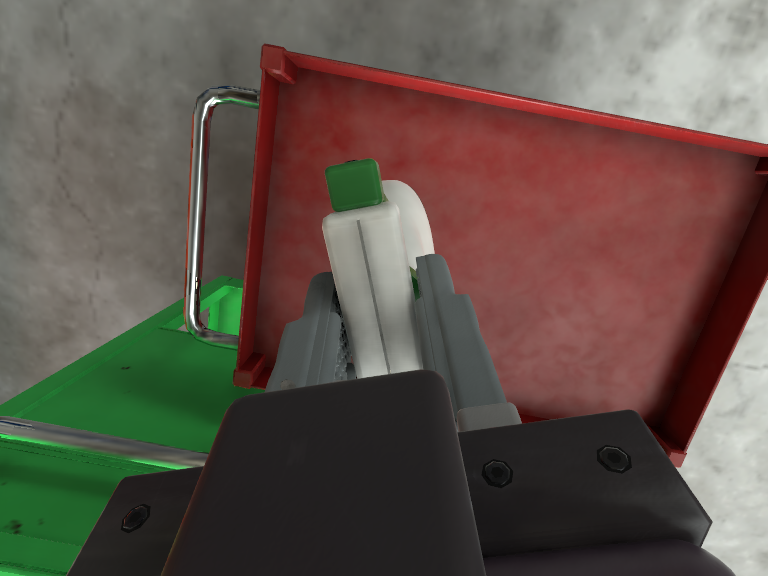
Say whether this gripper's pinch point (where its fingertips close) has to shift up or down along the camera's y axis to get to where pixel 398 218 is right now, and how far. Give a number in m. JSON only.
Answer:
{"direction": "up", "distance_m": 0.023}

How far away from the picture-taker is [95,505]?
1.355ft

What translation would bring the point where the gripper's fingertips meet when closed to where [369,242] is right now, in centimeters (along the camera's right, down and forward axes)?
(-0.4, -1.6, -3.5)

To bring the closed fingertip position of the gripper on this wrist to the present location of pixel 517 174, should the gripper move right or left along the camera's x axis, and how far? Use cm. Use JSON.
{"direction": "right", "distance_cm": 16.4}

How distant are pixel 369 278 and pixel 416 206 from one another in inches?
6.09

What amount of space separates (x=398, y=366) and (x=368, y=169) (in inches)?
2.52

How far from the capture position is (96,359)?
65.2cm

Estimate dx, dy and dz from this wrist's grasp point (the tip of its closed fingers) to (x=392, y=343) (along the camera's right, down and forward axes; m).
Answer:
(0.003, 0.016, -0.025)

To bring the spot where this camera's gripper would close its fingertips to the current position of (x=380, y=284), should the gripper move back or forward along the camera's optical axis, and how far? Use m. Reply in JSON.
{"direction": "back", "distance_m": 0.031}

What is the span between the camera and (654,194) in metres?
0.496

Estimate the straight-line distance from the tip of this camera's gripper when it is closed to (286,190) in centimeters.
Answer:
39.5

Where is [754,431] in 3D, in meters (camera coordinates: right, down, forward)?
(1.268, 0.491, 1.389)

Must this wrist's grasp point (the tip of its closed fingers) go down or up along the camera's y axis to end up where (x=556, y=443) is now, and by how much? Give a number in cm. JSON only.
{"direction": "down", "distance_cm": 2.3}

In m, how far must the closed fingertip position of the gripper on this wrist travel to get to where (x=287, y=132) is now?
0.403

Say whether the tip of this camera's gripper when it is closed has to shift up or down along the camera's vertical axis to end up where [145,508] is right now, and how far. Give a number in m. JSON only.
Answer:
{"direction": "down", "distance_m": 0.036}

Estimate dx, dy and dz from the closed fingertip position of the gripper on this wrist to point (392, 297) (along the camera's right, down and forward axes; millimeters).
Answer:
(3, 1, -30)

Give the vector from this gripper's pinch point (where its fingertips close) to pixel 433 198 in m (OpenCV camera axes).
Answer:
(0.062, -0.114, 0.350)

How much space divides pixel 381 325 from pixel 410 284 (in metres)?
0.016

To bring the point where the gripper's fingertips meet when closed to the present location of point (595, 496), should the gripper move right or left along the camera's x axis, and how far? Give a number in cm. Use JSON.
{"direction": "right", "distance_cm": 3.1}

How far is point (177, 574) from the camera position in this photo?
0.127 ft
